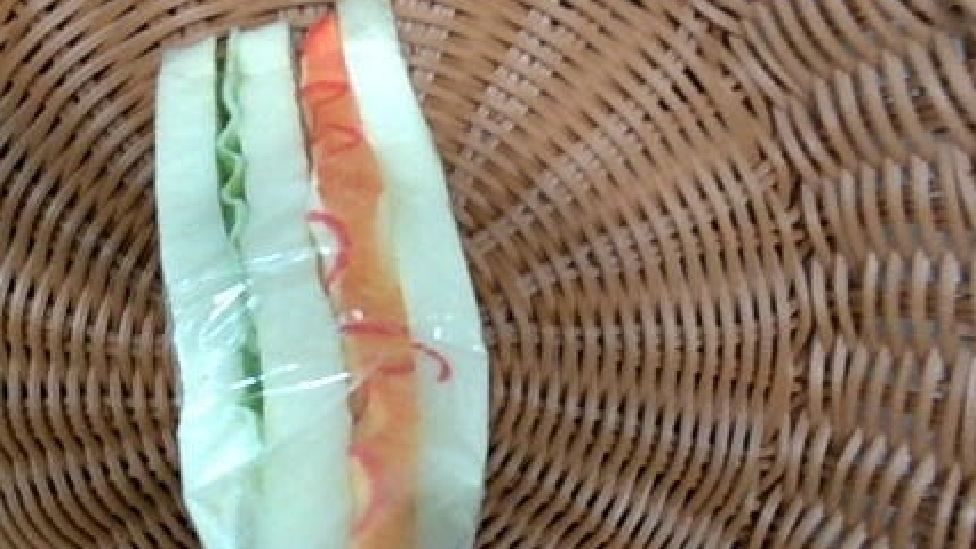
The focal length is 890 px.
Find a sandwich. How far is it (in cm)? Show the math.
Location: (334, 357)
Edge pixels: (181, 408), (488, 381)
Span in pixels = sqrt((488 - 181)^2 + (408 - 381)^2) = 308 px
Actual span: about 4.7 cm
Distance = focal length * actual span / span in pixels = 890 * 4.7 / 308 = 13.6 cm
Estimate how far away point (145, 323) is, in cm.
21.0
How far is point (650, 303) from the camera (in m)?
0.210
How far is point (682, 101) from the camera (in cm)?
20.3
